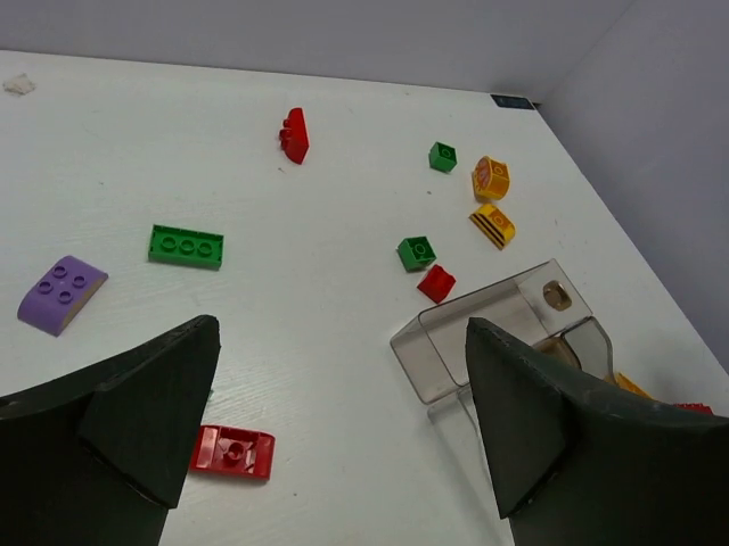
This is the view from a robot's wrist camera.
To back away from the green brick at (173, 245), should the gripper move toward the right or left side of the image? -> right
If the image is turned a quarter turn counterclockwise, does the purple brick at (57, 298) end up higher or lower than the green brick at (173, 245)? -> lower
